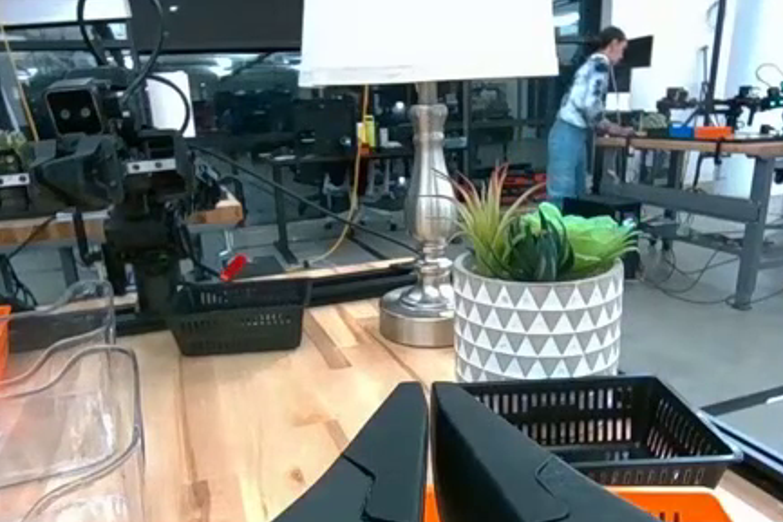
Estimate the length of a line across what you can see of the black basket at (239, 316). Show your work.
Real span ≈ 14.4 cm
Edge pixels: (167, 321), (302, 314)
Span in pixels = √((302 − 167)² + (321 − 314)²) = 135 px
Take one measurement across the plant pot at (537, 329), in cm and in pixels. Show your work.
Real span ≈ 11.9 cm
Edge pixels: (456, 317), (619, 317)
Span in pixels = 619 − 456 = 163 px
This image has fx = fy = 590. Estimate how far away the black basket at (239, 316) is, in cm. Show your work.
Depth = focal length × real span / span in pixels = 590 × 14.4 / 135 = 62.9 cm
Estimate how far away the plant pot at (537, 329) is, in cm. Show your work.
Depth = focal length × real span / span in pixels = 590 × 11.9 / 163 = 43.1 cm
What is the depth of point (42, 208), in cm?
46.1
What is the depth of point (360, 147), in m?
4.691
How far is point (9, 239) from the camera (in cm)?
167.6
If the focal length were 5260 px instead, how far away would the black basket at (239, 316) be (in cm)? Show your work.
Depth = focal length × real span / span in pixels = 5260 × 14.4 / 135 = 561.1 cm
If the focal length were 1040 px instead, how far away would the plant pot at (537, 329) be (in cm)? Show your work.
Depth = focal length × real span / span in pixels = 1040 × 11.9 / 163 = 75.9 cm
